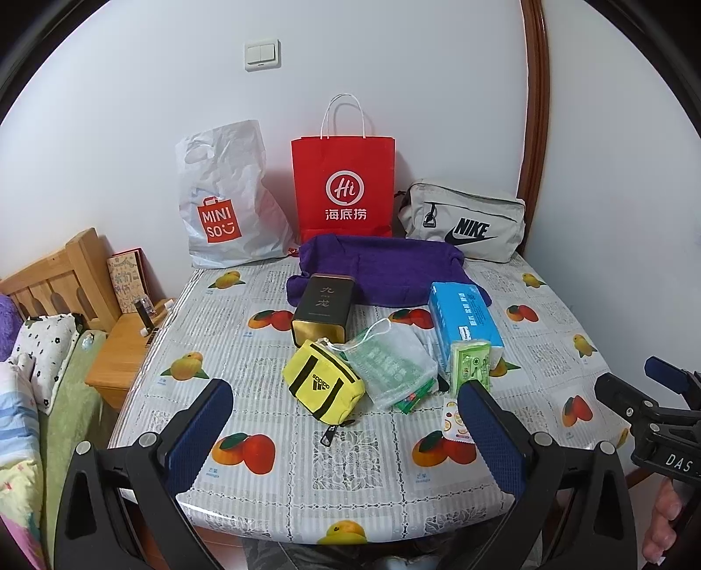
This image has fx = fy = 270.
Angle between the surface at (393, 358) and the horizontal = 15 deg
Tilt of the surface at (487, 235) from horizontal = 71 deg
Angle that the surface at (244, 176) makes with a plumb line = 12 deg
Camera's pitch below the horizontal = 35 deg
